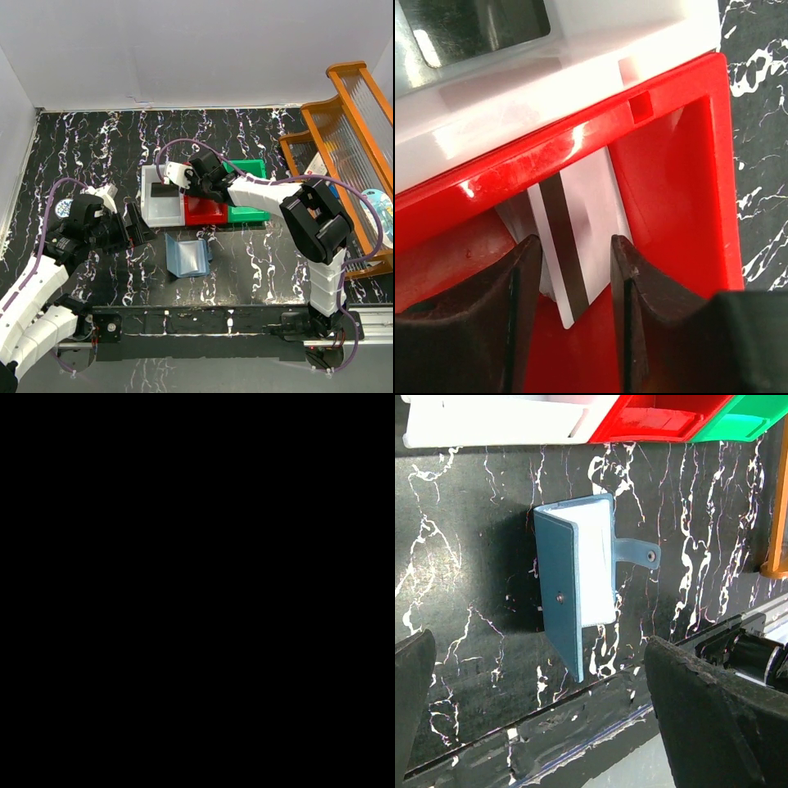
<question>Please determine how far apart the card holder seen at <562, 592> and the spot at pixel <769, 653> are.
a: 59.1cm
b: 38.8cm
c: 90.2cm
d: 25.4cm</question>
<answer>b</answer>
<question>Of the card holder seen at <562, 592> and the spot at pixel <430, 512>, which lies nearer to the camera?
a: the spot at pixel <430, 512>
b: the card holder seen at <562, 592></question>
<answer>a</answer>
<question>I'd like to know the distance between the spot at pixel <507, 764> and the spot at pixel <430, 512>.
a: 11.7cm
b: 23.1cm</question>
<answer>b</answer>
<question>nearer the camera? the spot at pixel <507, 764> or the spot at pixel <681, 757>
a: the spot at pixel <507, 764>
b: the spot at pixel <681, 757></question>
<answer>b</answer>
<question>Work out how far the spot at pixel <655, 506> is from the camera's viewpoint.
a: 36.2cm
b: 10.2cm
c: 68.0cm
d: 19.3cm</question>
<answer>a</answer>
